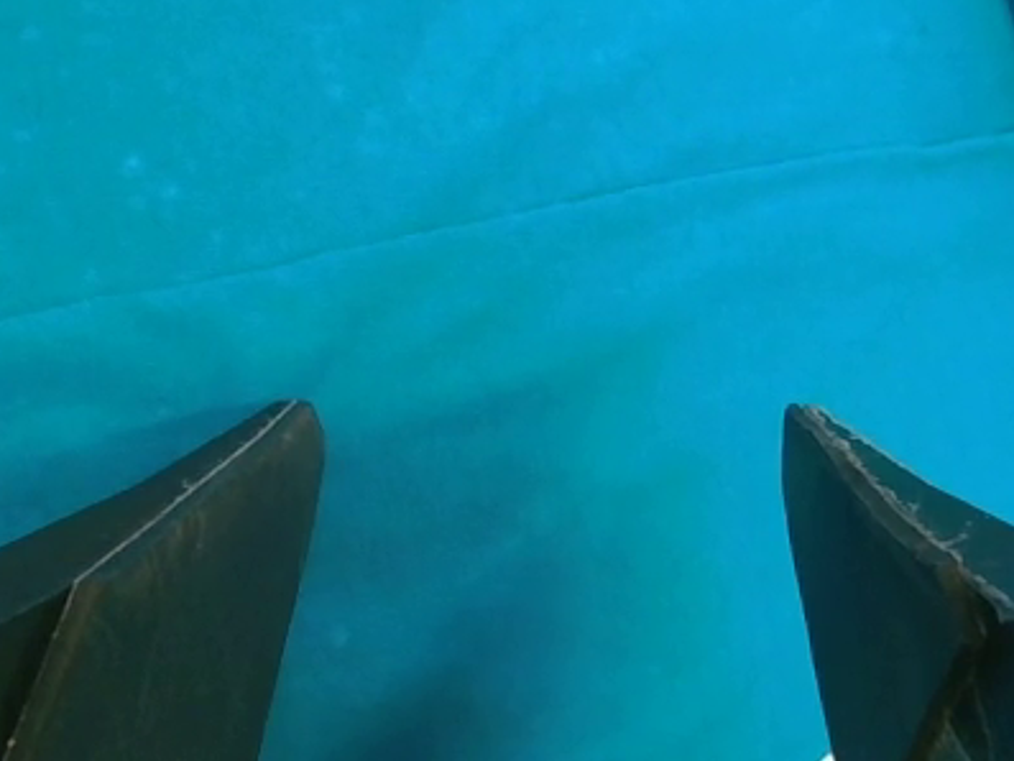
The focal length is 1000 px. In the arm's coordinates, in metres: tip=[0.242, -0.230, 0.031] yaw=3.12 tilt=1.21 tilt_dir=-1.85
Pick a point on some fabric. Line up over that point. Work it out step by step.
Fabric: pixel (552, 62)
Where the gripper would land: (466, 442)
Offset right in the image ≈ 0.016 m
Offset up in the image ≈ 0.076 m
Image right, in the arm's axes = (cos(yaw), sin(yaw)) = (cos(3.12), sin(3.12)) = (-1.000, 0.022)
Image up, in the arm's axes = (-sin(yaw), cos(yaw)) = (-0.022, -1.000)
Move = offset right × image right + offset up × image up = 0.016 × (-1.000, 0.022) + 0.076 × (-0.022, -1.000) = (-0.018, -0.076) m
Goal = tip + move = (0.242, -0.230) + (-0.018, -0.076) = (0.224, -0.306) m
Length of the move = √((-0.018)² + (-0.076)²) = 0.078 m
Lined up before moving (within 0.02 m)? 0.078 ≥ 0.02, so no
